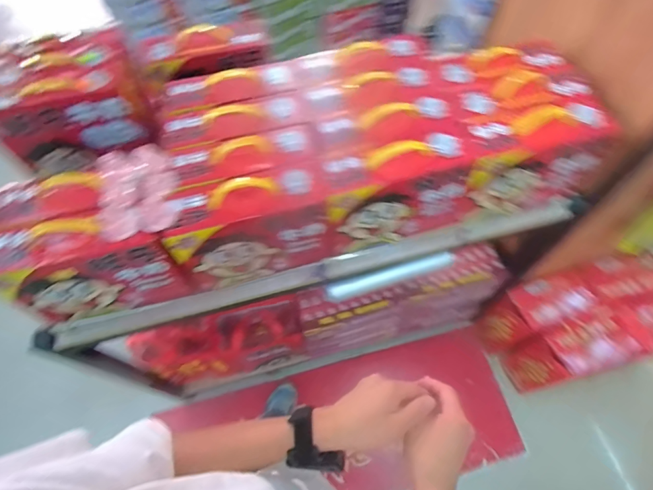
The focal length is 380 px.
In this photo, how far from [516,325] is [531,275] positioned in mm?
184

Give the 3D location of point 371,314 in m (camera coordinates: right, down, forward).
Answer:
(0.133, 0.204, 1.128)

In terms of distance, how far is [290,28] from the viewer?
2.002 m

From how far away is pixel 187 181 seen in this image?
0.647 meters

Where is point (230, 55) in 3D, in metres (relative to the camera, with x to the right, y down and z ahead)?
(-0.209, -0.414, 0.835)

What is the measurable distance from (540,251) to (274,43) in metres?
1.740

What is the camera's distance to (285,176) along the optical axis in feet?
2.134

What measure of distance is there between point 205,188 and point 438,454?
50.8 centimetres

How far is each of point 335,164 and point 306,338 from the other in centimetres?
61.9

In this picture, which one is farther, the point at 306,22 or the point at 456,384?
the point at 306,22

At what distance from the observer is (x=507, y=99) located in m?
0.722

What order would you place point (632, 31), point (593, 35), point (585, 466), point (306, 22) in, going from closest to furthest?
point (632, 31) → point (593, 35) → point (585, 466) → point (306, 22)

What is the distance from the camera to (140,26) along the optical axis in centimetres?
182.0

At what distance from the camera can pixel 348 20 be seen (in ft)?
6.977

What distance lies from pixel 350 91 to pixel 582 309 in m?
0.974

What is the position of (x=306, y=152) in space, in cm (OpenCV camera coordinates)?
(-3.7, -16.9, 69.9)

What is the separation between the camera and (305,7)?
1.973 meters

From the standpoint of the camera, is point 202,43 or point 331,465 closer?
point 331,465

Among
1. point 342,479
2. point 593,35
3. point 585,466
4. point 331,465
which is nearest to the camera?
point 331,465

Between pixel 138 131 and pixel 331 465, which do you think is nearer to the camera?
pixel 331 465

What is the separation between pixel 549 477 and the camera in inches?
66.17

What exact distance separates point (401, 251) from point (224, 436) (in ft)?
1.721

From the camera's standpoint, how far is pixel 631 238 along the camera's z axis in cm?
96.9
